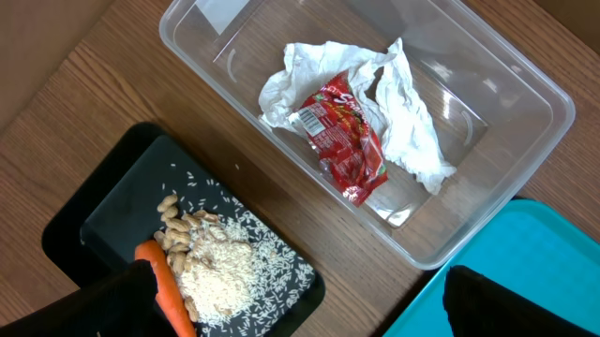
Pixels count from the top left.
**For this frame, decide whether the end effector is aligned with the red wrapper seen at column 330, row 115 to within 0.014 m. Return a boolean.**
False

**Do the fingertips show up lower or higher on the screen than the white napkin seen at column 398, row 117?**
Lower

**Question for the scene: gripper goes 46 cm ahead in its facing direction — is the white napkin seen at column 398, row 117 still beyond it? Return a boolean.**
False

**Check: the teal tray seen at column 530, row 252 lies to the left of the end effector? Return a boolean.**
False

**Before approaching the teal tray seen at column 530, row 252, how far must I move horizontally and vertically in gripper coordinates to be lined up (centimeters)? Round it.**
Right 25 cm, then down 16 cm

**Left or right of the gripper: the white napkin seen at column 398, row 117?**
Right

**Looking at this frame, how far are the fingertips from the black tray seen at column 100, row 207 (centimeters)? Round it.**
35 cm

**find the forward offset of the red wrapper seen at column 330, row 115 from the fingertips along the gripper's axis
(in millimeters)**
219 mm

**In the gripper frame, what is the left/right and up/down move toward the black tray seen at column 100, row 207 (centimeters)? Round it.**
Left 24 cm, then down 13 cm

